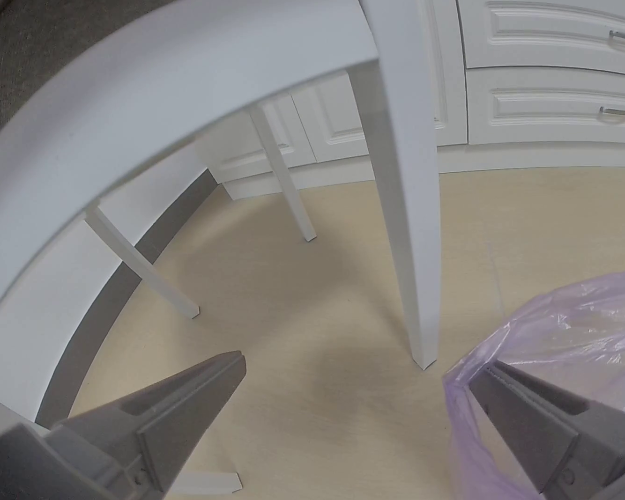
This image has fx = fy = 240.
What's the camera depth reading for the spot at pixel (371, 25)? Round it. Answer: In this image, the depth of the spot at pixel (371, 25) is roughly 6 cm.
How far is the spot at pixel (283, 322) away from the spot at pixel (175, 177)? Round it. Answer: The straight-line distance between the spot at pixel (283, 322) and the spot at pixel (175, 177) is 79 cm.
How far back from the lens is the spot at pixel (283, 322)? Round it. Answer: Judging by eye, the spot at pixel (283, 322) is 44 cm from the camera.
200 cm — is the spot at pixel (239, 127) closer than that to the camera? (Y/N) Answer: Y.
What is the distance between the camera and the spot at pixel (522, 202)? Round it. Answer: From where the picture was taken, the spot at pixel (522, 202) is about 40 cm away.
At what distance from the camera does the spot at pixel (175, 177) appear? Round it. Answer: Looking through the camera, the spot at pixel (175, 177) is about 89 cm away.
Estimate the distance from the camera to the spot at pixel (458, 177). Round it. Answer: The depth at the spot at pixel (458, 177) is 54 cm.
